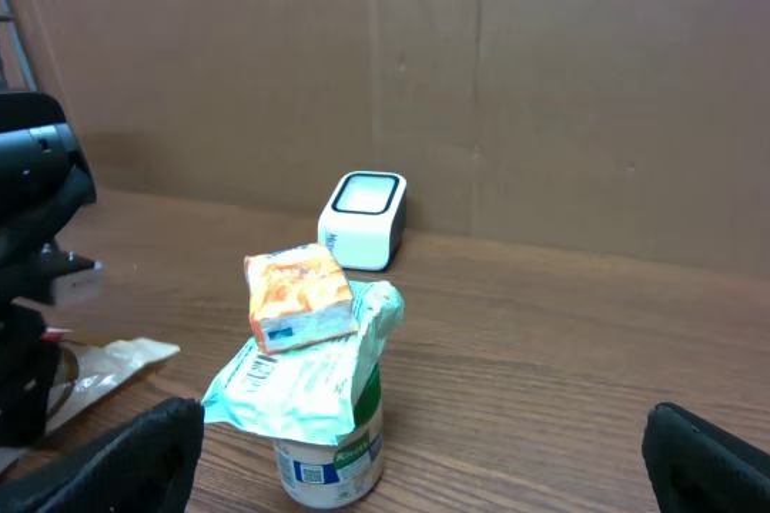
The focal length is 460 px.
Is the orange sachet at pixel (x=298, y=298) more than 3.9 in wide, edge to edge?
nope
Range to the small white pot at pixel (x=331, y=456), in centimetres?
25 cm
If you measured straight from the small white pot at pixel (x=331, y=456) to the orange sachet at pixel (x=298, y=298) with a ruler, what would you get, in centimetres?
9 cm
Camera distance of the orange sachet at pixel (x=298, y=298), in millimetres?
244 mm
